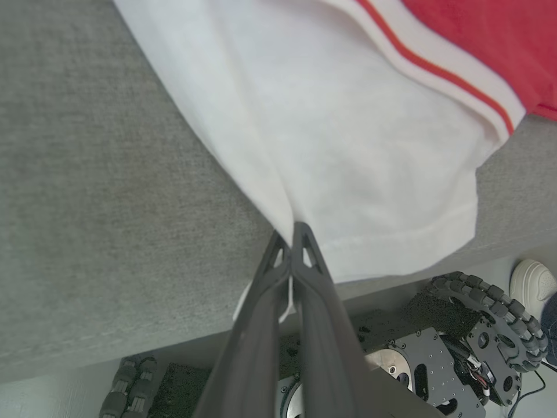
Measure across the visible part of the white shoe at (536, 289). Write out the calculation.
Real span ≈ 12.3 cm
Opposite edges: (511, 275), (550, 297)
Span in the image = √((550 − 511)² + (297 − 275)²) = 45 px
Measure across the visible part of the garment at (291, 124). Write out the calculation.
Real span ≈ 6.1 cm
Opposite edges: (246, 194), (356, 23)
Span in the image = √((356 − 246)² + (194 − 23)²) = 203 px
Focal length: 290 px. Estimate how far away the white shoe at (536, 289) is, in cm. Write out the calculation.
Depth = focal length × real span / span in the image = 290 × 12.3 / 45 = 79.3 cm
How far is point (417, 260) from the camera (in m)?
0.13
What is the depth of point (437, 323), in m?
0.45
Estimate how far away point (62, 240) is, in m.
0.08
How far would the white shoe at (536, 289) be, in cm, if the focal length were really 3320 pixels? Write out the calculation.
Depth = focal length × real span / span in the image = 3320 × 12.3 / 45 = 907.5 cm
